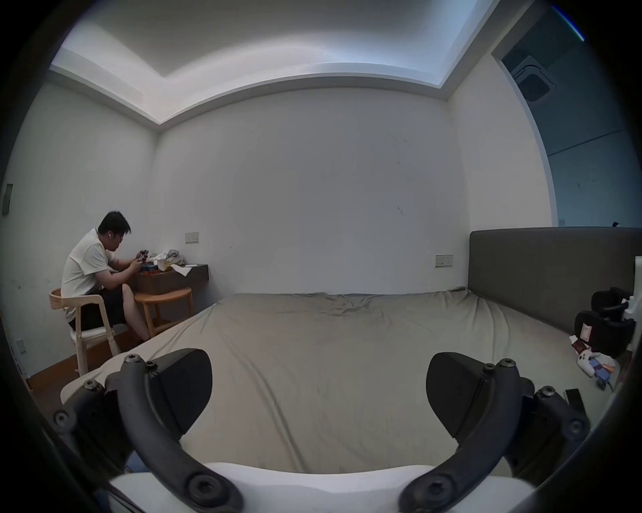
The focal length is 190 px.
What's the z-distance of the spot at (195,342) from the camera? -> Somewhere near 66.3 cm.
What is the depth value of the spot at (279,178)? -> That's 139.9 cm.
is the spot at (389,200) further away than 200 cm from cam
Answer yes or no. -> no
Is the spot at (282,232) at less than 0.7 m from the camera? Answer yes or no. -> no
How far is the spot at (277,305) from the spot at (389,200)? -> Just about 111.2 cm.
